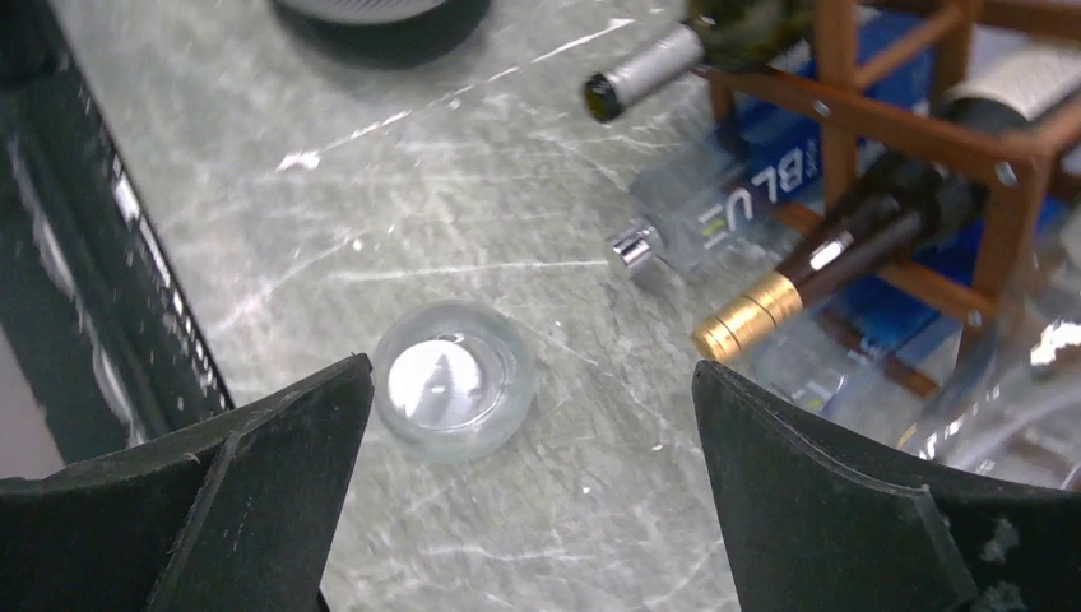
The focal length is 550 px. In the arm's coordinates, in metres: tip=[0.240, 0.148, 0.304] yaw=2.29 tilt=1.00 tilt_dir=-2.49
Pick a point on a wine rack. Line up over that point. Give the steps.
Wine rack: at (1015, 162)
Where the gripper would land: (506, 374)
Offset right in the picture ≈ 0.226 m
Offset up in the picture ≈ 0.094 m
Picture right, in the arm's axes = (cos(yaw), sin(yaw)) = (cos(2.29), sin(2.29)) = (-0.659, 0.752)
Picture up, in the arm's axes = (-sin(yaw), cos(yaw)) = (-0.752, -0.659)
Move = offset right × picture right + offset up × picture up = 0.226 × (-0.659, 0.752) + 0.094 × (-0.752, -0.659) = (-0.220, 0.108) m
Goal = tip + move = (0.240, 0.148) + (-0.220, 0.108) = (0.020, 0.256) m
Length of the move = √((-0.220)² + 0.108²) = 0.245 m
Lined up already (within 0.02 m)? 0.245 ≥ 0.02, so no
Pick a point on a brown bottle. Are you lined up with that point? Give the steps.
Brown bottle: at (910, 203)
Where the gripper would land: (506, 374)
Offset right in the picture ≈ 0.234 m
Offset up in the picture ≈ 0.098 m
Picture right, in the arm's axes = (cos(yaw), sin(yaw)) = (cos(2.29), sin(2.29)) = (-0.659, 0.752)
Picture up, in the arm's axes = (-sin(yaw), cos(yaw)) = (-0.752, -0.659)
Move = offset right × picture right + offset up × picture up = 0.234 × (-0.659, 0.752) + 0.098 × (-0.752, -0.659) = (-0.228, 0.111) m
Goal = tip + move = (0.240, 0.148) + (-0.228, 0.111) = (0.012, 0.259) m
Length of the move = √((-0.228)² + 0.111²) = 0.254 m
Lined up (within 0.02 m)? 0.254 ≥ 0.02, so no
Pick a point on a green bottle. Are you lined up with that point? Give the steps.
Green bottle: at (733, 32)
Where the gripper would land: (506, 374)
Offset right in the picture ≈ 0.125 m
Offset up in the picture ≈ 0.195 m
Picture right, in the arm's axes = (cos(yaw), sin(yaw)) = (cos(2.29), sin(2.29)) = (-0.659, 0.752)
Picture up, in the arm's axes = (-sin(yaw), cos(yaw)) = (-0.752, -0.659)
Move = offset right × picture right + offset up × picture up = 0.125 × (-0.659, 0.752) + 0.195 × (-0.752, -0.659) = (-0.229, -0.035) m
Goal = tip + move = (0.240, 0.148) + (-0.229, -0.035) = (0.011, 0.113) m
Length of the move = √((-0.229)² + (-0.035)²) = 0.232 m
Lined up (within 0.02 m)? 0.232 ≥ 0.02, so no
